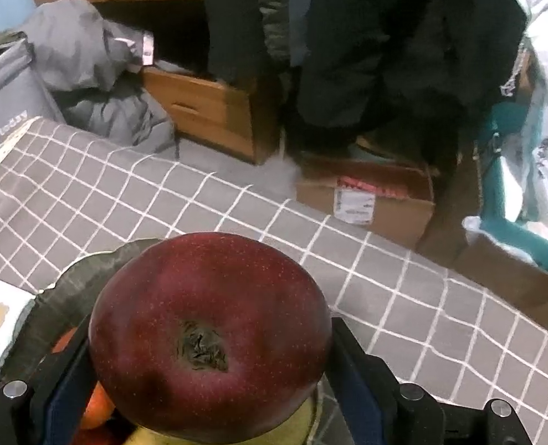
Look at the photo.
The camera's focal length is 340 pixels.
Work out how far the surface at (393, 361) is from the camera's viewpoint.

Maybe 228 mm.

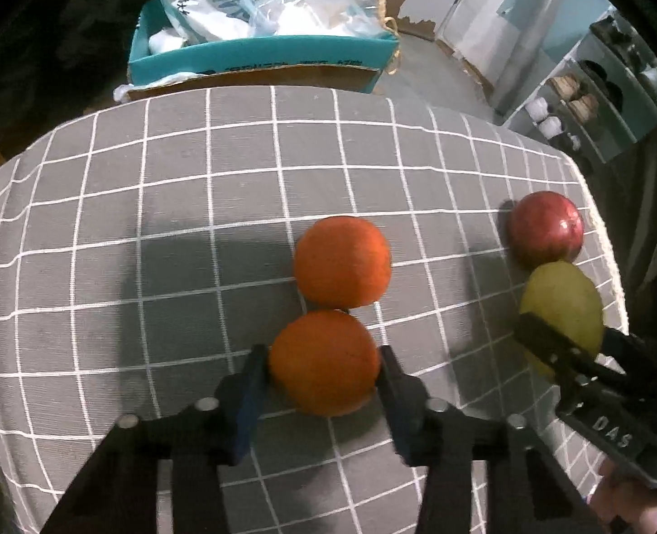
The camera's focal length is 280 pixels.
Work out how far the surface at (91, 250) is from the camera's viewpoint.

Maybe 105 mm.

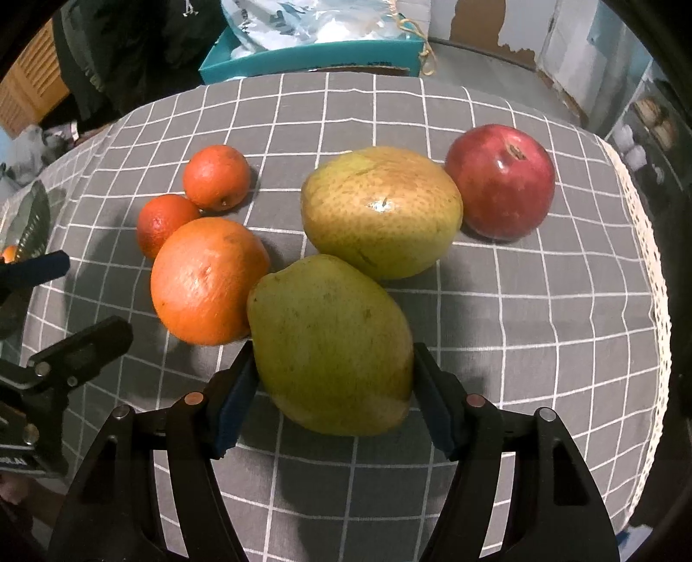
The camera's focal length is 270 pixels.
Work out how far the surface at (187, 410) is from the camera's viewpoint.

Maybe 65 mm.

